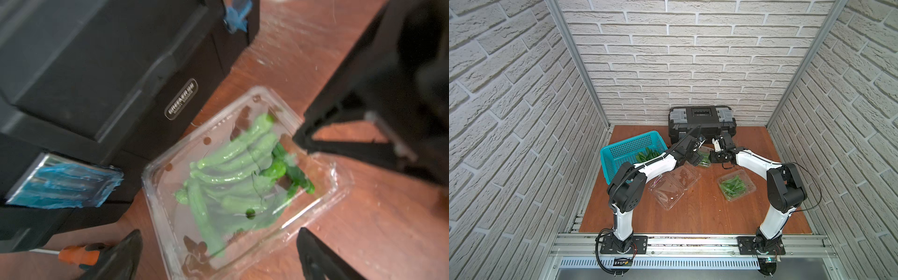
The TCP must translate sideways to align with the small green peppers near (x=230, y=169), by 1.2 cm to the right.
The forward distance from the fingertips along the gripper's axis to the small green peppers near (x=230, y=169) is 11.1 cm.
